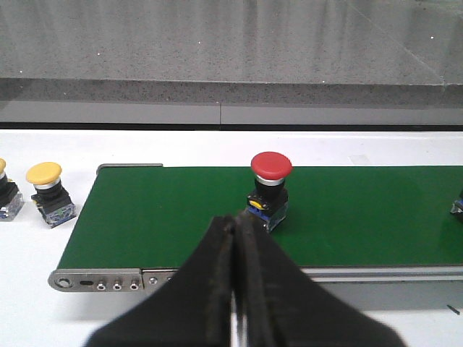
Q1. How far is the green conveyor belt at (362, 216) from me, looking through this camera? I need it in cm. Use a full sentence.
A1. The range from the camera to the green conveyor belt at (362, 216) is 37.9 cm.

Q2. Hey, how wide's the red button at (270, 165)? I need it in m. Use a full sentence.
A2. The width of the red button at (270, 165) is 0.037 m.

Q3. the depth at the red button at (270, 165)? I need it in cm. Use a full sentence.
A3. The depth of the red button at (270, 165) is 32.5 cm.

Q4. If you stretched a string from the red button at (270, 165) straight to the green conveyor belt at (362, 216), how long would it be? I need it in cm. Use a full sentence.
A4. The estimated distance from the green conveyor belt at (362, 216) to the red button at (270, 165) is 12.9 cm.

